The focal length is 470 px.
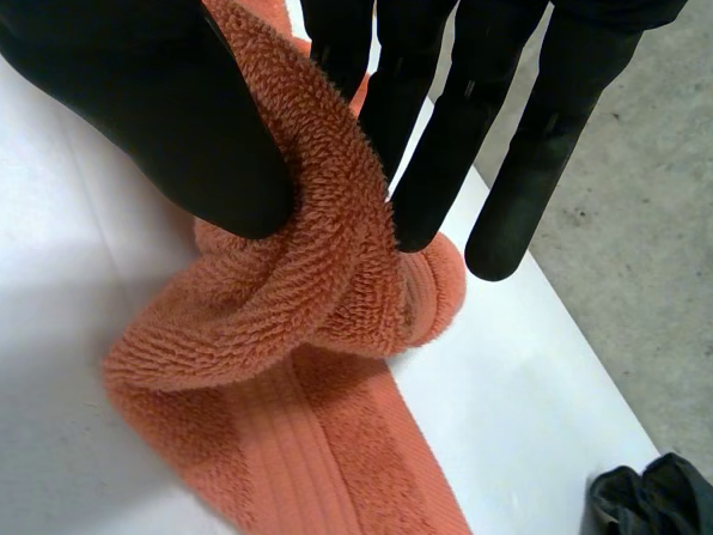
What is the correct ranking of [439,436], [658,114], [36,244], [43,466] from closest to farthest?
[43,466]
[36,244]
[439,436]
[658,114]

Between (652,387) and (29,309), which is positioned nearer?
(29,309)

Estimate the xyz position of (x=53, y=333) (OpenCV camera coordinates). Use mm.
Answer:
(-99, 21, 150)

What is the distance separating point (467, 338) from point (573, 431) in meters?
0.138

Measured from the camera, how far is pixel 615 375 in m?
0.569

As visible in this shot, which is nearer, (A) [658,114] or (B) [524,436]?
(B) [524,436]

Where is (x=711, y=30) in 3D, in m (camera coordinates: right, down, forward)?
(0.371, -0.248, 0.496)

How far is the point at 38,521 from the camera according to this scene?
0.124 metres

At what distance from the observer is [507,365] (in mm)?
364

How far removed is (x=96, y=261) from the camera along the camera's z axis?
0.172 m

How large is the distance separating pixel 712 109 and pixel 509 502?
0.476m

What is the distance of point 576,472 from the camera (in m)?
0.348

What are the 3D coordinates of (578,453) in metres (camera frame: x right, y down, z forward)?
(0.173, 0.144, 0.369)

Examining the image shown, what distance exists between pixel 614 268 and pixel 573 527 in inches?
13.85

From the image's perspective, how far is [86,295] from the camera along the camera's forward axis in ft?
0.536

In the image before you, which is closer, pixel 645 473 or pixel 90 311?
pixel 90 311

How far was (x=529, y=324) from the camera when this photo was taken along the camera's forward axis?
450mm

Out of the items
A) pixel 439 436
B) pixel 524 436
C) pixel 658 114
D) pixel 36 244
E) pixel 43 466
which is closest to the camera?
pixel 43 466

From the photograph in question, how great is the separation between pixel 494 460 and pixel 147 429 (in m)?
0.206

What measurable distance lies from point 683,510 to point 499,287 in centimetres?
22.6

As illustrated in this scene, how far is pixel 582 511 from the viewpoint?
0.319 meters

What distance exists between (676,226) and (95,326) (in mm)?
578

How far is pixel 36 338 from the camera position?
146 mm
